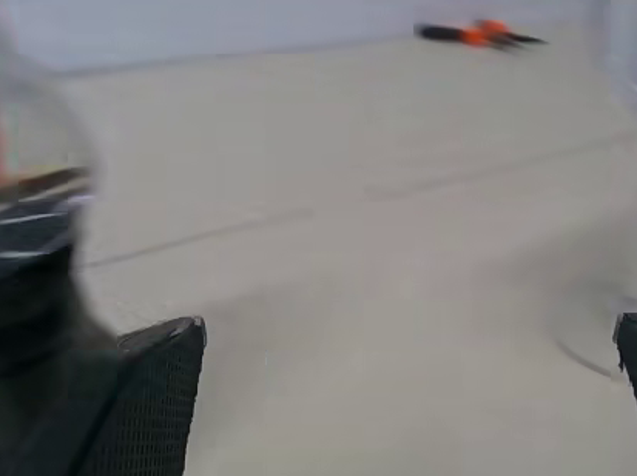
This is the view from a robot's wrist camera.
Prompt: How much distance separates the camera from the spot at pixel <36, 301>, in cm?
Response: 14.8 cm

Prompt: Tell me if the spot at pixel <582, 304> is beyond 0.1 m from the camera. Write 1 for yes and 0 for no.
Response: 1

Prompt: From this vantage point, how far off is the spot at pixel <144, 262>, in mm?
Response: 286 mm

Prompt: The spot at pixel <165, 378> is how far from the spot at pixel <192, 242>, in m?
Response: 0.220 m

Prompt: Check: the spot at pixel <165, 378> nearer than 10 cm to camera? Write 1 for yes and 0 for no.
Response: 1

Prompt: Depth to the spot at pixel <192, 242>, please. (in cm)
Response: 30.2 cm

